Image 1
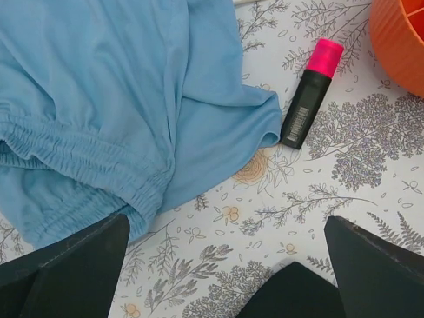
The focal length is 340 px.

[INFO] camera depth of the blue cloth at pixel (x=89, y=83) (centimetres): 33.9
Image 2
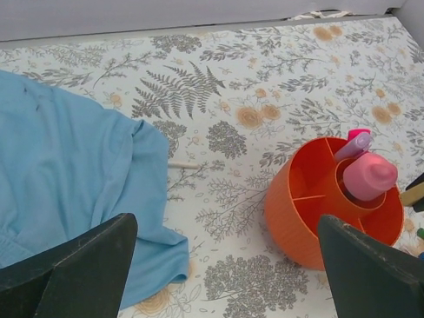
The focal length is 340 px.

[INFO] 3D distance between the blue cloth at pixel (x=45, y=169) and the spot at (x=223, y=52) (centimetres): 34.0
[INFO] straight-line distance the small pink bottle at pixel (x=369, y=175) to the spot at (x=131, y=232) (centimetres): 25.3
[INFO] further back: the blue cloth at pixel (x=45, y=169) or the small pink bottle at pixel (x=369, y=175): blue cloth
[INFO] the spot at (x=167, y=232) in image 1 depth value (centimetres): 34.4
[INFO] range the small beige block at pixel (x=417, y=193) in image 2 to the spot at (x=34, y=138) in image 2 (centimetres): 40.8
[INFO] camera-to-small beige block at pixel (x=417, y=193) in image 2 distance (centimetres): 30.8
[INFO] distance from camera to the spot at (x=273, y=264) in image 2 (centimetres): 40.9
